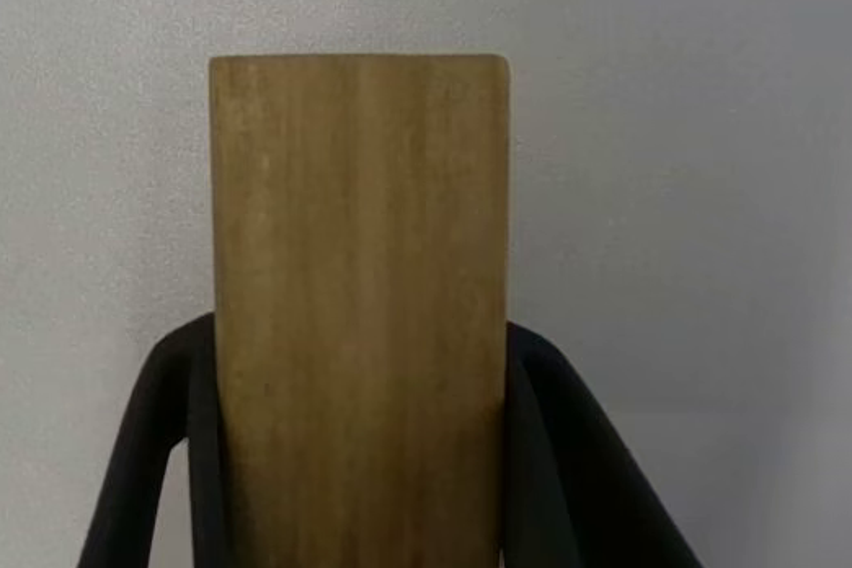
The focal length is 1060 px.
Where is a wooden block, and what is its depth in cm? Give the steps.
Position in the image: (359, 141)
Opposite edges: (217, 348), (505, 348)
Span in the image = 505 − 217 = 288 px
Physical span ≈ 2.8 cm
Depth = focal length × physical span ÷ span in the image = 1060 × 2.8 ÷ 288 = 10.3 cm
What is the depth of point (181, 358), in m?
0.112
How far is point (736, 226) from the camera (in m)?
0.122
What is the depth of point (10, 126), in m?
0.125
